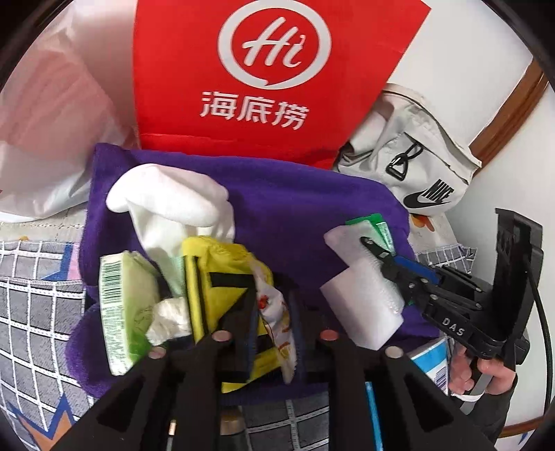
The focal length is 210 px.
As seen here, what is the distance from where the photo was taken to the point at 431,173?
0.240m

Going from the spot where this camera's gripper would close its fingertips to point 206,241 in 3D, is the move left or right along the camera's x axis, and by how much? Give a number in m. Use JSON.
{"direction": "left", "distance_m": 0.045}

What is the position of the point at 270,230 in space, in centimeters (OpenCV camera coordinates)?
(-0.4, -1.0, 21.4)

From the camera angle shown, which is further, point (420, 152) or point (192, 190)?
point (420, 152)

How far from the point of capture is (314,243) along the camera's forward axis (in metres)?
0.225

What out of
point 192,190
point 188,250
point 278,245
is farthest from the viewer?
point 278,245

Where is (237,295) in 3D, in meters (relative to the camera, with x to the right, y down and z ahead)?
(-0.025, 0.037, 0.142)

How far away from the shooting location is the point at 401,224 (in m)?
0.246

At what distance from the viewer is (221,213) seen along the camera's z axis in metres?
0.172

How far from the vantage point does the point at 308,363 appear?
7.1cm

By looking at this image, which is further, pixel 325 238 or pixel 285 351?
pixel 325 238

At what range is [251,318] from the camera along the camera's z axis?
9.1 centimetres

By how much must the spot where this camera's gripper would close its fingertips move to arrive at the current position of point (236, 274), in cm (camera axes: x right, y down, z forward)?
(-2.6, -1.1, 1.8)

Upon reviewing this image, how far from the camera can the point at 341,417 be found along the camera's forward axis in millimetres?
41

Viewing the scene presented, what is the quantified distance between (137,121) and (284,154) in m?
0.158

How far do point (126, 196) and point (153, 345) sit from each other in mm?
88

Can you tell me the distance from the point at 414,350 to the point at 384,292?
68 millimetres

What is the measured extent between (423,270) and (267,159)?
20.1 cm

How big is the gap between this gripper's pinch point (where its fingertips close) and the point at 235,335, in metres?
0.052

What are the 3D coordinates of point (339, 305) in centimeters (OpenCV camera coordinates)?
(5.8, 5.7, 17.9)

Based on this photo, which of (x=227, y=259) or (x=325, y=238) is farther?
(x=325, y=238)

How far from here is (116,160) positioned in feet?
0.462

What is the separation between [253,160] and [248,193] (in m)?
0.035

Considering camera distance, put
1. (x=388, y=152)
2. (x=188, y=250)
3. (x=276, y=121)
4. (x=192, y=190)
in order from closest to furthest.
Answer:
(x=192, y=190), (x=188, y=250), (x=276, y=121), (x=388, y=152)

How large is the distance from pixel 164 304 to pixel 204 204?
71 mm

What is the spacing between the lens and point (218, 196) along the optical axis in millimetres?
158

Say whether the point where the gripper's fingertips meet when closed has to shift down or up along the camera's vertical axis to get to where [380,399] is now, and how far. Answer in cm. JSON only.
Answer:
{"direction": "down", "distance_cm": 2.3}
